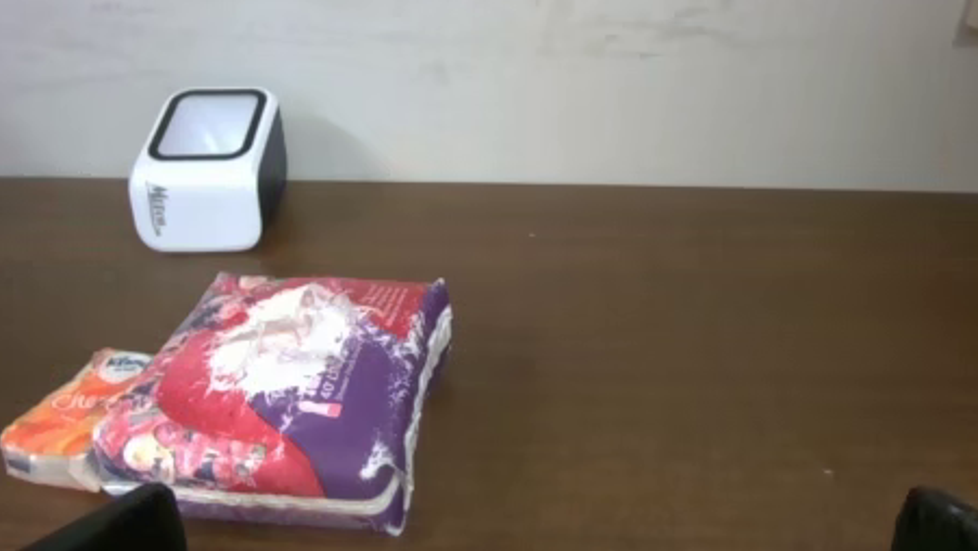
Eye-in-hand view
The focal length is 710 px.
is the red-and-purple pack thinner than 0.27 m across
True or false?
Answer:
True.
